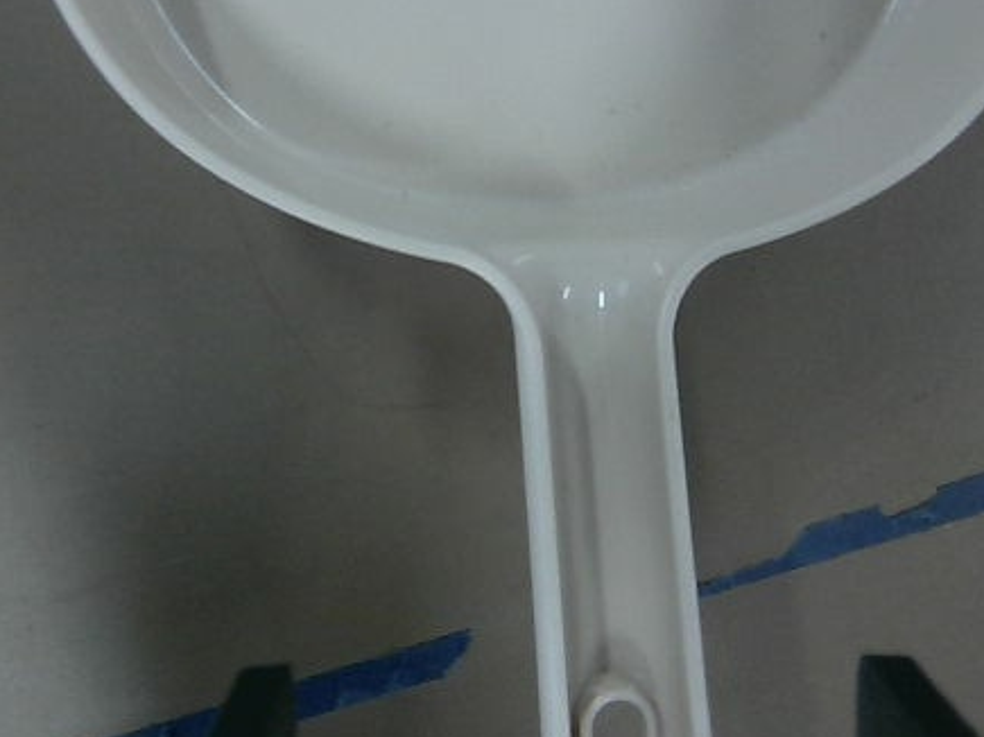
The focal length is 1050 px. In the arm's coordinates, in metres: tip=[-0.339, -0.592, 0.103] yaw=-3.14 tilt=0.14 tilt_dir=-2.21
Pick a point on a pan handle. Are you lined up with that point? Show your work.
Pan handle: at (607, 491)
Where the gripper would land: (509, 548)
Offset right in the image: about 0.016 m
Offset up in the image: about 0.022 m
Image right, in the arm's axes = (cos(yaw), sin(yaw)) = (cos(-3.14), sin(-3.14)) = (-1.000, -0.002)
Image up, in the arm's axes = (-sin(yaw), cos(yaw)) = (0.002, -1.000)
Move = offset right * image right + offset up * image up = 0.016 * (-1.000, -0.002) + 0.022 * (0.002, -1.000) = (-0.016, -0.022) m
Target = tip + move = (-0.339, -0.592) + (-0.016, -0.022) = (-0.355, -0.614) m
Distance to move = sqrt((-0.016)^2 + (-0.022)^2) = 0.027 m
Lined up (within 0.02 m)? 0.027 >= 0.02, so no
